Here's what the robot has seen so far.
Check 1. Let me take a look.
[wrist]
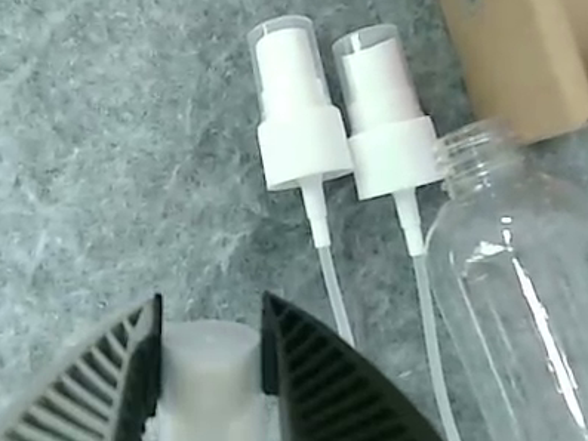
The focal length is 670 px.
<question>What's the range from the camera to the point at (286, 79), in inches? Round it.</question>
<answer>6in</answer>
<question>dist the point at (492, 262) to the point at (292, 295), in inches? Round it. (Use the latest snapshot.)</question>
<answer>2in</answer>
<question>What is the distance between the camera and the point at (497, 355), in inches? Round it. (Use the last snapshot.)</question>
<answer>7in</answer>
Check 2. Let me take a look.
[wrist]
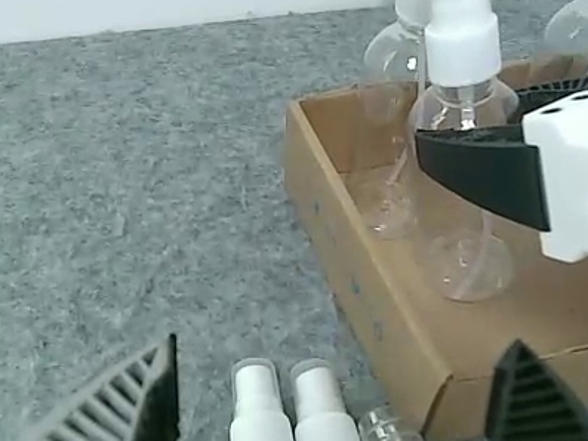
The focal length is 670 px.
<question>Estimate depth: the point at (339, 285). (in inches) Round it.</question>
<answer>12in</answer>
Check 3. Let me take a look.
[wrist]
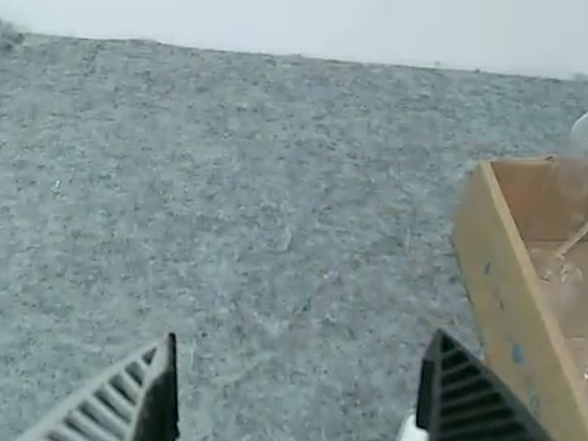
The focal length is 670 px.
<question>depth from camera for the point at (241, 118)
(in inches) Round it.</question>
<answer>14in</answer>
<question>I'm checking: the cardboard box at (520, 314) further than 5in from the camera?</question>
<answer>yes</answer>
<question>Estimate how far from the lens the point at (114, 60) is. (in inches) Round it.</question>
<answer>15in</answer>
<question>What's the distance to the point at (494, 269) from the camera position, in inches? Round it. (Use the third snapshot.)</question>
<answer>10in</answer>
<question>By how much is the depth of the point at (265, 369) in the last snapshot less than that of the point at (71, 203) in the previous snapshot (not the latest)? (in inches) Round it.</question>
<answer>4in</answer>
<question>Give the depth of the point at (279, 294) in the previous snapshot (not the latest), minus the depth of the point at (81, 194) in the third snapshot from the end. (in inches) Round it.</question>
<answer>6in</answer>
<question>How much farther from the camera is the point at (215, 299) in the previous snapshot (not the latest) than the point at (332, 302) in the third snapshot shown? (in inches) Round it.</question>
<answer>2in</answer>
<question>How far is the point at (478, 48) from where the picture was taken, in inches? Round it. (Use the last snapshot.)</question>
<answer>17in</answer>
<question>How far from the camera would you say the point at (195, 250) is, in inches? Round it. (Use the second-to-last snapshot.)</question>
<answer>14in</answer>
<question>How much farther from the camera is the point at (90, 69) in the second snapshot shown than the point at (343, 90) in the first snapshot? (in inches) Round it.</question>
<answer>11in</answer>
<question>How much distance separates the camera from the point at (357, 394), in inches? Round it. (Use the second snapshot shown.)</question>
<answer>11in</answer>
